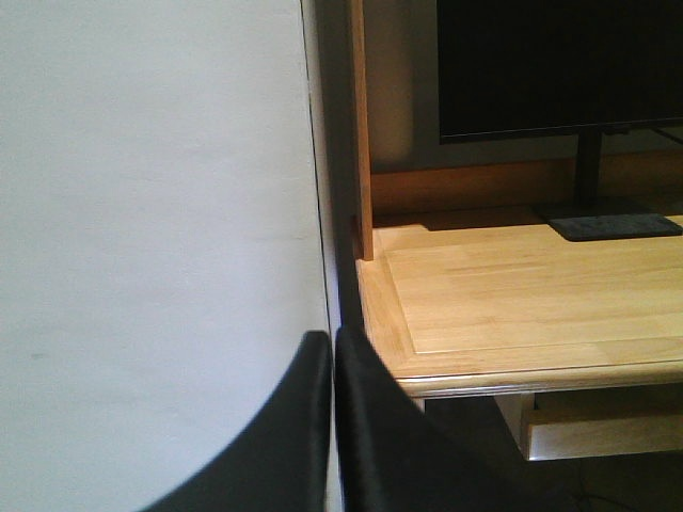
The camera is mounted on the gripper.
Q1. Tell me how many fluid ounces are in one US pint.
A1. There are 16 US fluid ounces in one US pint.

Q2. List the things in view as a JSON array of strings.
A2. ["pale wall or panel", "wooden desk", "black monitor", "monitor stand", "drawer or tray under the desk", "cable", "dark gripper fingers"]

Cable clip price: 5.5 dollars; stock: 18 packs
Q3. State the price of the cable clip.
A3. The cable clip costs 5.5 dollars.

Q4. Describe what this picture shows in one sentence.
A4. A pale, flat panel or wall fills the left side, with a wooden desk holding a black monitor on the right and dark gripper fingers at the bottom.

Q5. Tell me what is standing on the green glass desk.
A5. The desk is wooden, not green glass; a black monitor stands on it.

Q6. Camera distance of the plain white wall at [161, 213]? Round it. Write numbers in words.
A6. Seventy-six centimetres

